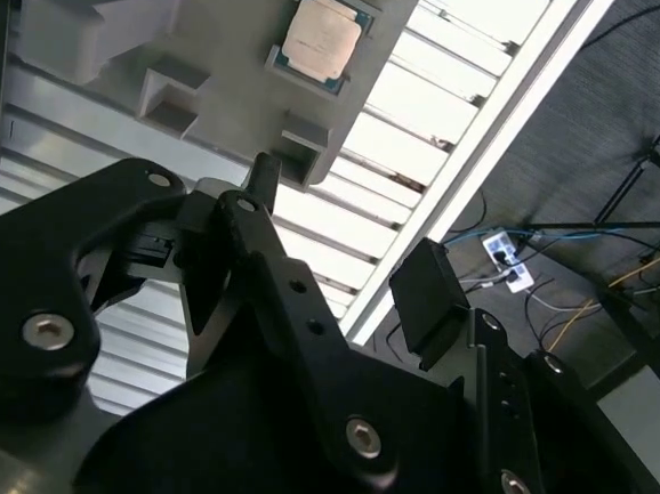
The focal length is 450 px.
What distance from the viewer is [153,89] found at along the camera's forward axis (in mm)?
290

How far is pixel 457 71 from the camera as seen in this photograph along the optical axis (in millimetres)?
319

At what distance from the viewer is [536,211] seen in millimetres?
1302

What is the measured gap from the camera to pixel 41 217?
0.251 feet

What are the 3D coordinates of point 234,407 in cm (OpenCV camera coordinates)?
(-1.4, 2.4, 6.7)

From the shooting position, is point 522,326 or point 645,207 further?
point 522,326

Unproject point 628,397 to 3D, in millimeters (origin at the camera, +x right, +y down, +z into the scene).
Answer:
(1029, 520, 1582)

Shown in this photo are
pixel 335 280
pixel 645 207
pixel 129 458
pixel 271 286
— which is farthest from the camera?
pixel 645 207

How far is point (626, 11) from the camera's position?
1024mm

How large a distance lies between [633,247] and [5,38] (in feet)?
5.05

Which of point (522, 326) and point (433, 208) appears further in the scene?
point (522, 326)

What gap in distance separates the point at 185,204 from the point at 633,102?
1.34m

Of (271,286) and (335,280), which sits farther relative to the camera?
(335,280)

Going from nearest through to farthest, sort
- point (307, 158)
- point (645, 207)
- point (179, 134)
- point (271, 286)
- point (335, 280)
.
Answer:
1. point (271, 286)
2. point (179, 134)
3. point (307, 158)
4. point (335, 280)
5. point (645, 207)

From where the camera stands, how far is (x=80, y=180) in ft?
0.29

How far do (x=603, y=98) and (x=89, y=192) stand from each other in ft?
4.33

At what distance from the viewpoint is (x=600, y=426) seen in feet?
0.32

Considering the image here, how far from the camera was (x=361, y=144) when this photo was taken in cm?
34.9

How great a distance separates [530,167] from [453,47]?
1027mm

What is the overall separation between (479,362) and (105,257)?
0.08 metres

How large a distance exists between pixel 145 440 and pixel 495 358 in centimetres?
7.3

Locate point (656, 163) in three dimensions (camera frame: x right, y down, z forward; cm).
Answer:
(85.0, -21.8, 118.7)

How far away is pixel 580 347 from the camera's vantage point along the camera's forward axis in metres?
1.57
